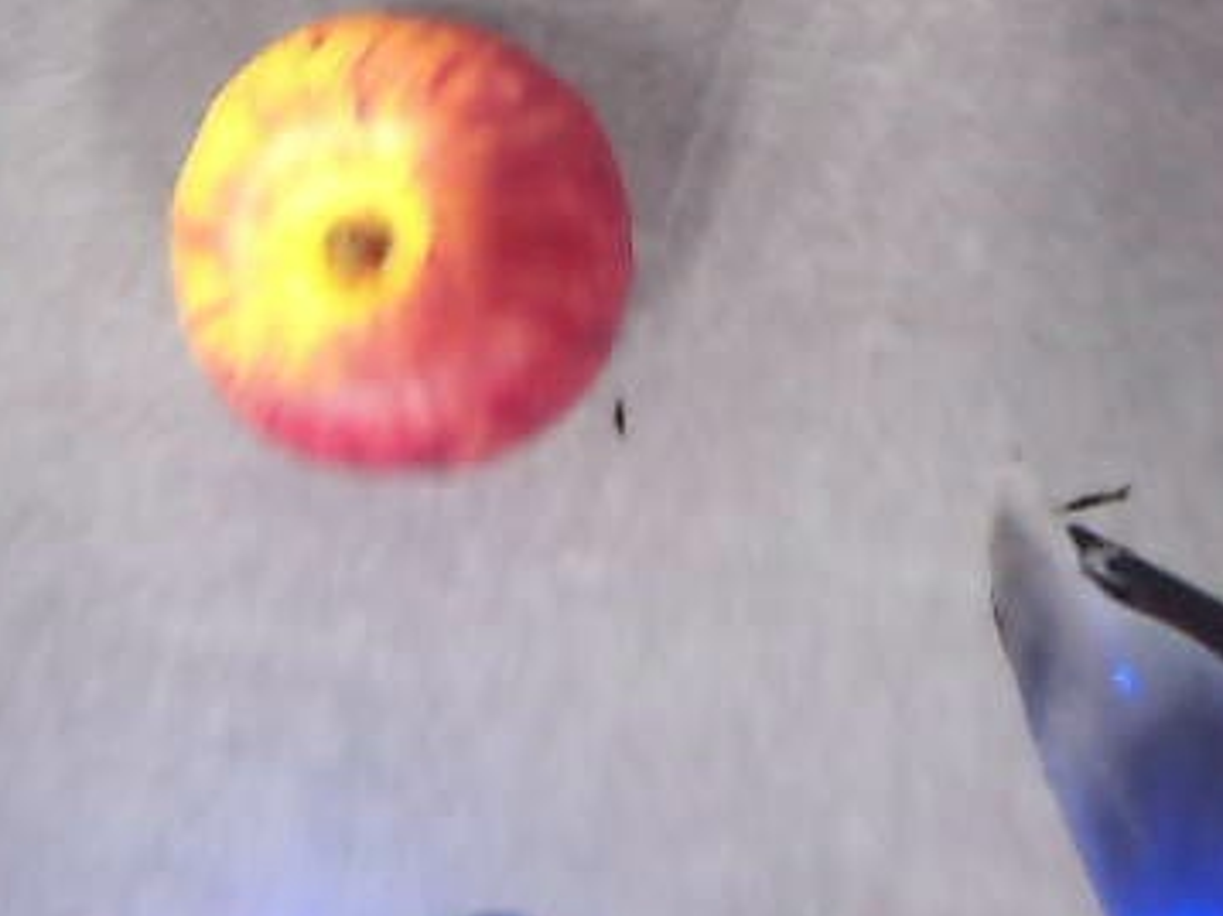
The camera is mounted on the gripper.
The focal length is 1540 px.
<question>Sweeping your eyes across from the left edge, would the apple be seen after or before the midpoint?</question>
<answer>Before.</answer>
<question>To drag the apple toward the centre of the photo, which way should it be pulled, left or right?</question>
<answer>Right.</answer>
